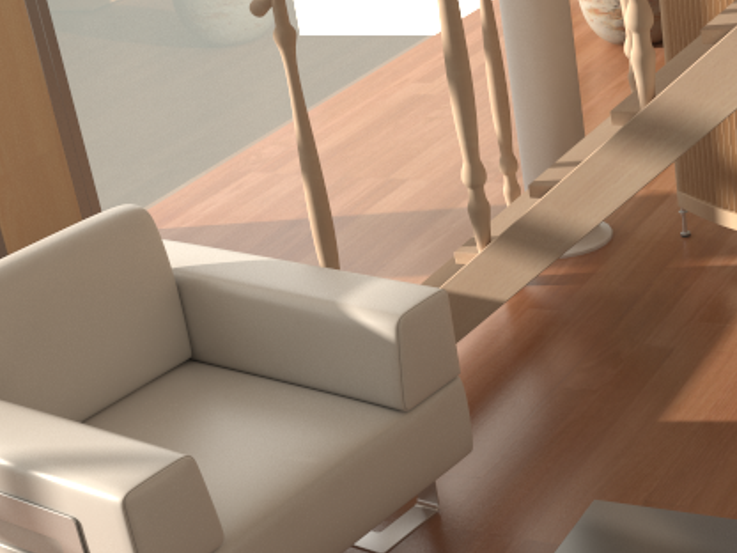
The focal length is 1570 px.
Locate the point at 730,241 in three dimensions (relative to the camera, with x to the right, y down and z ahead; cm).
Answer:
(108, -10, 461)

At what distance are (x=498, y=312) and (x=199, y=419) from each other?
4.62 ft

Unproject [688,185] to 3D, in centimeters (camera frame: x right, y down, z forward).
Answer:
(94, -27, 460)

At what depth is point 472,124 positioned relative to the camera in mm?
3321

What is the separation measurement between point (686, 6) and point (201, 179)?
2.26 meters

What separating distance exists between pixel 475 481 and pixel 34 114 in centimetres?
234

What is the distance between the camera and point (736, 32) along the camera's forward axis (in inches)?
115

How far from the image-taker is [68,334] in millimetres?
3279

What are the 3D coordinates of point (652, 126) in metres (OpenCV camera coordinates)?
(0.56, -0.30, 3.08)

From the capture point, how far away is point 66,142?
538 centimetres

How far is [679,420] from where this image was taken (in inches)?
145

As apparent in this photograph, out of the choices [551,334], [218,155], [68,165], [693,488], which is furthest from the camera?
[218,155]

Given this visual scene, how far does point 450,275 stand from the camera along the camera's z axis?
152 inches

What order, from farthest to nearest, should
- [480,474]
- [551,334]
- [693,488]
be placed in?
1. [551,334]
2. [480,474]
3. [693,488]

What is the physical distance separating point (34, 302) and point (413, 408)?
79 centimetres

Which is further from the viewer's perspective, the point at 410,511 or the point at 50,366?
the point at 410,511

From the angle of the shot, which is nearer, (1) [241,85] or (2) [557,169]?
(2) [557,169]

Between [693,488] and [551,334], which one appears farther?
[551,334]

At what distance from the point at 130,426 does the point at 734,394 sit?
1.46 metres

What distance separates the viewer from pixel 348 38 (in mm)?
6819

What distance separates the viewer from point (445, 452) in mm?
3253

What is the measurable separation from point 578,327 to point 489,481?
2.63ft

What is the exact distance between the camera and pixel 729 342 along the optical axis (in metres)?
4.01
